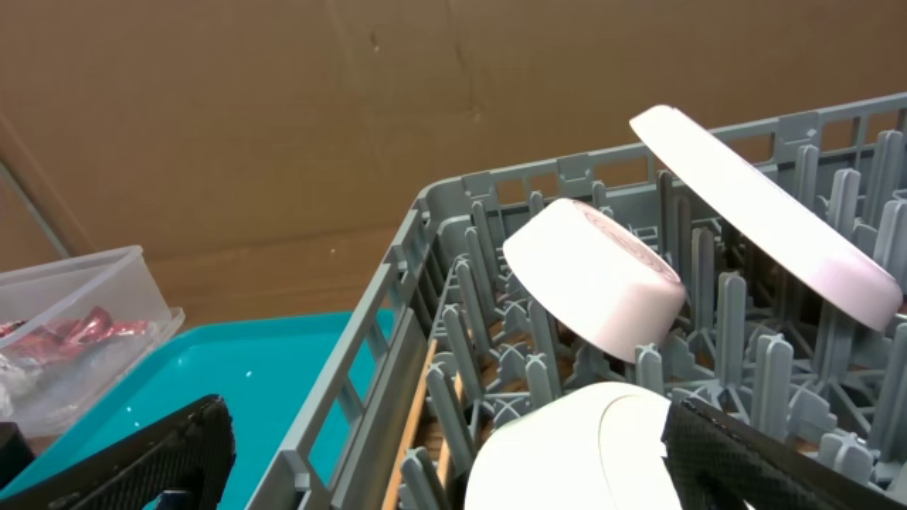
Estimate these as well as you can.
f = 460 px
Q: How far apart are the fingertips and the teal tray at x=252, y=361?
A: 40.9 cm
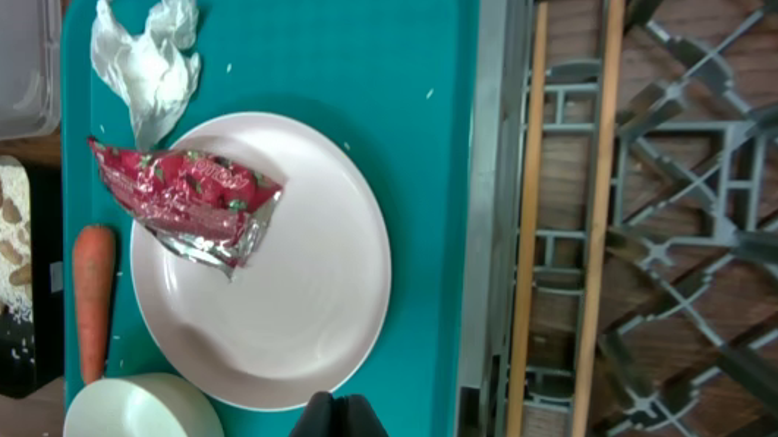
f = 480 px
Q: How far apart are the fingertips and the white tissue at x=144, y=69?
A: 28.6 cm
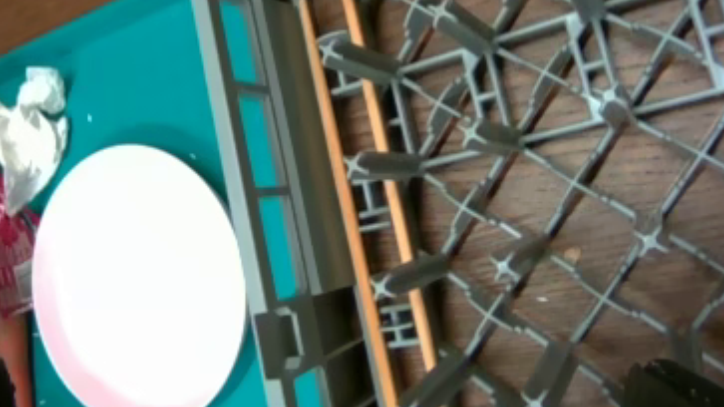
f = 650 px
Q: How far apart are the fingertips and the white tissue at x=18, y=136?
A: 43.4 cm
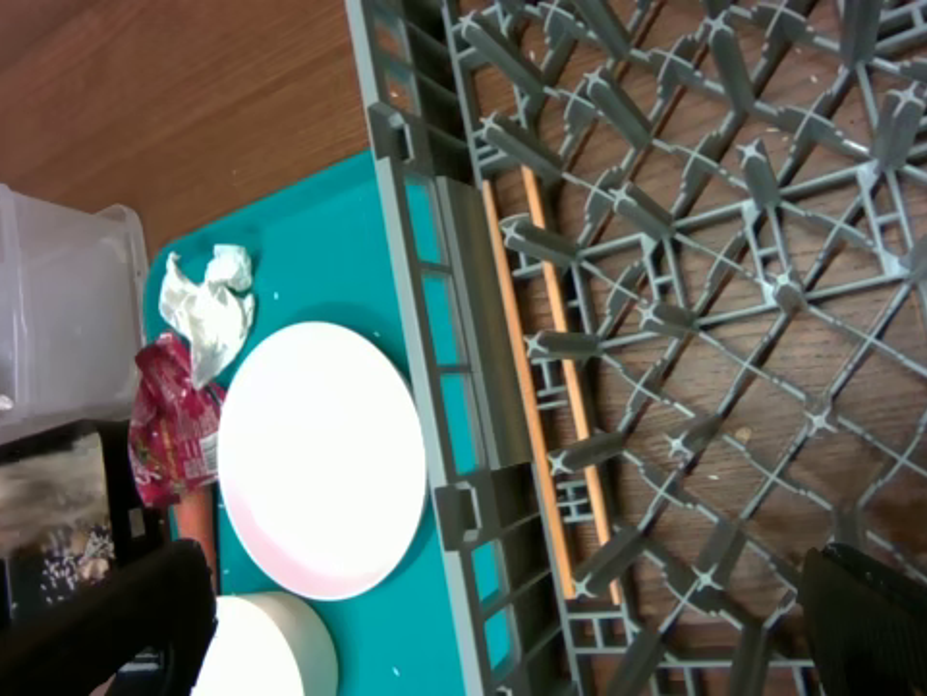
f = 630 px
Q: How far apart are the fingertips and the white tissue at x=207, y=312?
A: 43.3 cm
